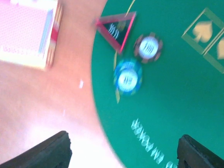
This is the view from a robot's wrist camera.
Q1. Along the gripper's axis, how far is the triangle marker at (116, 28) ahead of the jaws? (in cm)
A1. roughly 16.5 centimeters

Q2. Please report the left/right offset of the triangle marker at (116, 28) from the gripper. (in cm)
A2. 1.5 centimeters left

